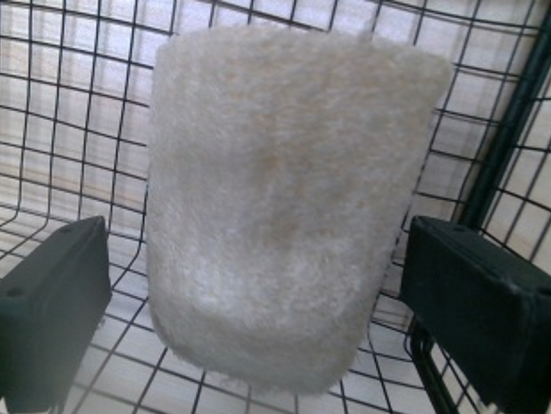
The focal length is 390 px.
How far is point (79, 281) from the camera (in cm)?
8.0
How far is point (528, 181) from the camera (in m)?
0.119
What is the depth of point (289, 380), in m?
0.089
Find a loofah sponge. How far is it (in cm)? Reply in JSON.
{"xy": [293, 111], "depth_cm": 6.7}
